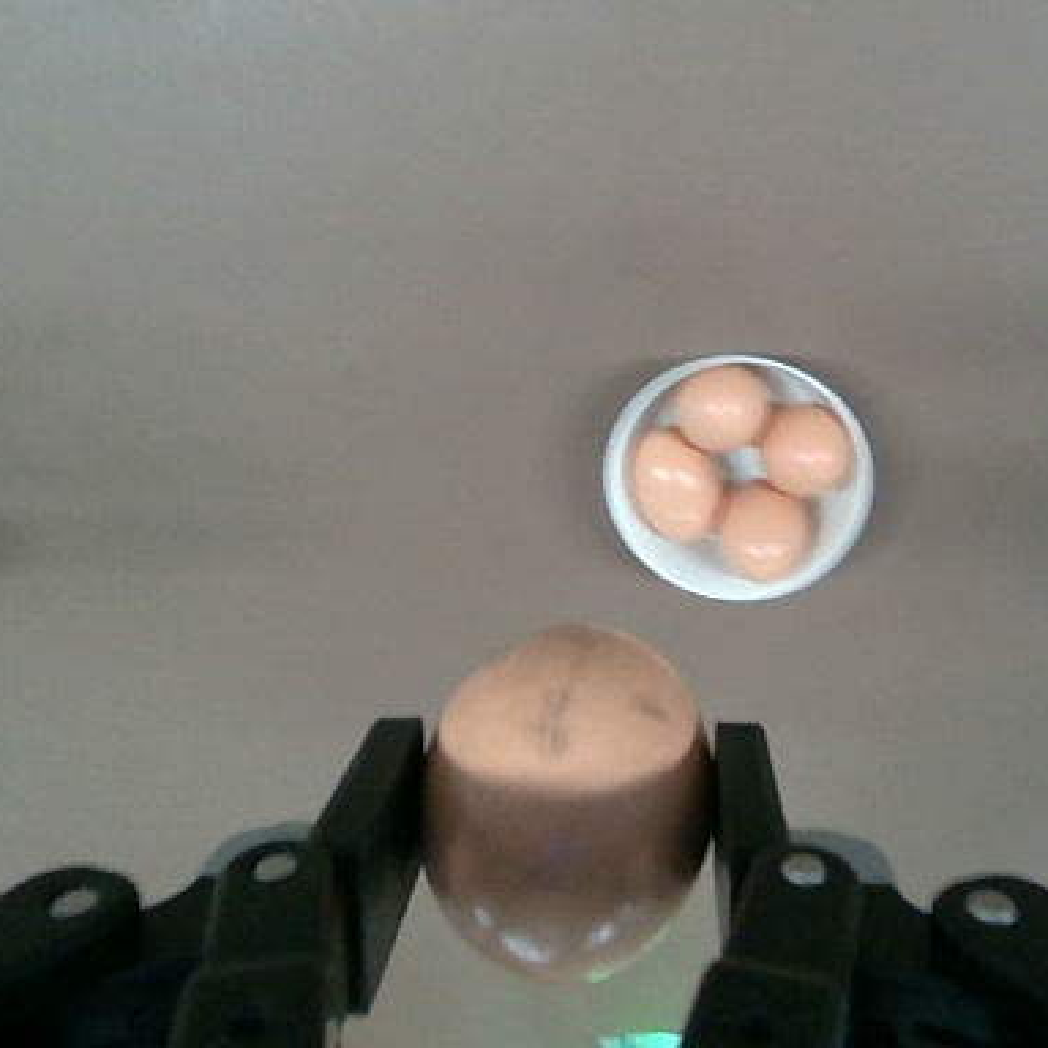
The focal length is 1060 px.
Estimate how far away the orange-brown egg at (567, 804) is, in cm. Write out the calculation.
Physical size ≈ 4.7 cm
Edges: (567, 629), (567, 975)
Apparent size = 975 - 629 = 346 px
Distance from the camera = focal length × physical size / apparent size = 1060 × 4.7 / 346 = 14.4 cm
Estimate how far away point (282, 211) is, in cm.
50.7
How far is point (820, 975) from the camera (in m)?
0.094
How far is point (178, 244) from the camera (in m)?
0.515
